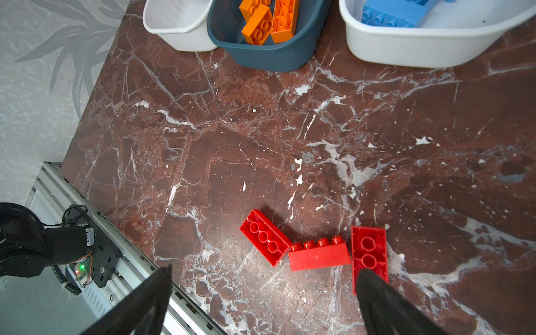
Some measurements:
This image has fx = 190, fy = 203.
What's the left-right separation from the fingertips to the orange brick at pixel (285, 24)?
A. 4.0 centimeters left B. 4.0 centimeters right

B

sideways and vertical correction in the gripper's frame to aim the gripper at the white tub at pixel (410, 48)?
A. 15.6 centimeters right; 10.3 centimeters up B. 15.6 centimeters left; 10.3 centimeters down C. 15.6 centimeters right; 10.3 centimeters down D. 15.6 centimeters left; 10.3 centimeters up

A

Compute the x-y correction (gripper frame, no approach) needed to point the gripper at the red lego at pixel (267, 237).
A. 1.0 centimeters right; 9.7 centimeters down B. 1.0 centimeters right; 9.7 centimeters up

A

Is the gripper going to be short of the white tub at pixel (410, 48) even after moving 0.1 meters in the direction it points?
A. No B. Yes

B

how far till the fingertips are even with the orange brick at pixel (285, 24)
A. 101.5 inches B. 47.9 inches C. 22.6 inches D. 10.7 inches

D

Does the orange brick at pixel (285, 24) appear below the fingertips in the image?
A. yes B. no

B

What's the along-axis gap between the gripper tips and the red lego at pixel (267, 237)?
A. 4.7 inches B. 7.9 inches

A

